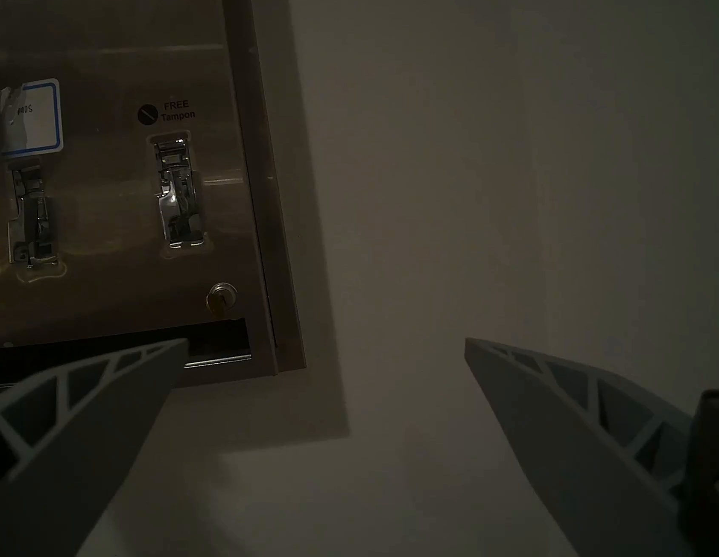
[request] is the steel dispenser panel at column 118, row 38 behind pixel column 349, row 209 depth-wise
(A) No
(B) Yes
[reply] A
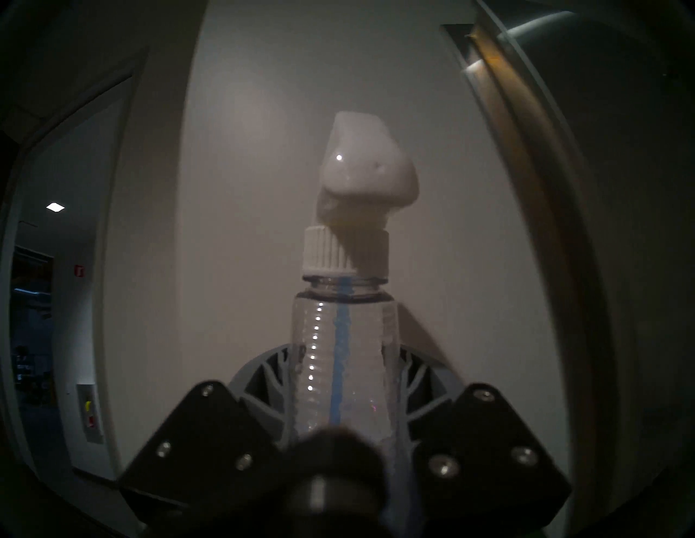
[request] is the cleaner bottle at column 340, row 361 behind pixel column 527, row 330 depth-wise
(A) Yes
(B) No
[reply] B
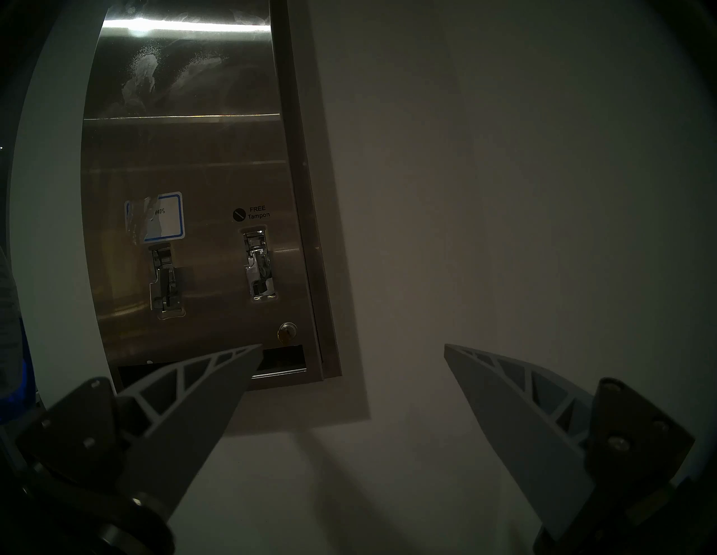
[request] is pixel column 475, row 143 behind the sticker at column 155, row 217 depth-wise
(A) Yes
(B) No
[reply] A
